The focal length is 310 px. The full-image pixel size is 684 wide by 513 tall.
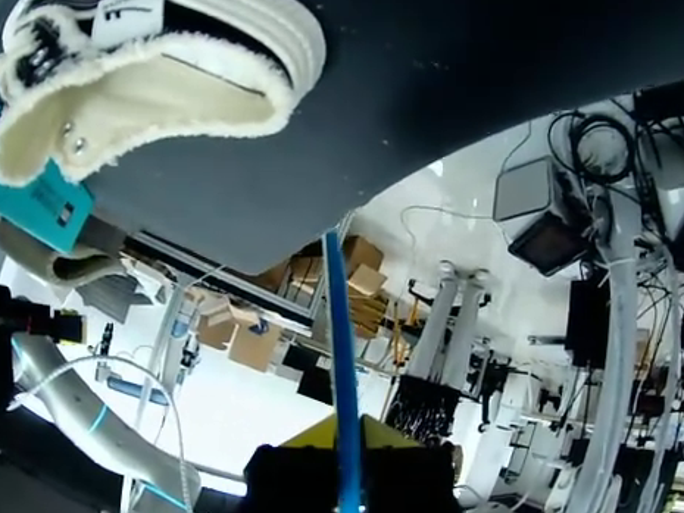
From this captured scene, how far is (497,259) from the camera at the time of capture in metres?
1.656

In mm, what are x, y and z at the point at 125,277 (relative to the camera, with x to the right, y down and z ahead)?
(-2093, 125, 2463)

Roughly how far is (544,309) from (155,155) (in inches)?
95.99

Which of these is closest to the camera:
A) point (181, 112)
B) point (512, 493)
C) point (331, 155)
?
point (181, 112)

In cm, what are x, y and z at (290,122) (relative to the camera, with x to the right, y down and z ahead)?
(-3.6, -9.7, 20.5)

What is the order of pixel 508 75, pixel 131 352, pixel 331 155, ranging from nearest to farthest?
pixel 508 75 < pixel 331 155 < pixel 131 352

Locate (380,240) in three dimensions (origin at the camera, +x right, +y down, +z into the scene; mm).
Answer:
(246, -106, 1991)

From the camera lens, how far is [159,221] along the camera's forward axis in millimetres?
553

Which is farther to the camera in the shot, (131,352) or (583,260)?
(131,352)

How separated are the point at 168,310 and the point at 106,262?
114.2cm

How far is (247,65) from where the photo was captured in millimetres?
108

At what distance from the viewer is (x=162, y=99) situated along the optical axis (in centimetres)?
14.4

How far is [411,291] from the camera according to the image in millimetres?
2531

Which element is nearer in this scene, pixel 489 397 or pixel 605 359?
pixel 605 359

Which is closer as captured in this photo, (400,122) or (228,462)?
(400,122)

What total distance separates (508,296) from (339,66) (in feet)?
7.385

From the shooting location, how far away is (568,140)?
0.681 metres

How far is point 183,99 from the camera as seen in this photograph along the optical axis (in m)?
0.147

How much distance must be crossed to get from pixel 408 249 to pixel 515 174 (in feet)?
3.678

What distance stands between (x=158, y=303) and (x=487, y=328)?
3320 millimetres

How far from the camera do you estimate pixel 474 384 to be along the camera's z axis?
312.6 centimetres

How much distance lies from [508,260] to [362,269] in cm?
89.9

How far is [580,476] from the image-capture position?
410mm
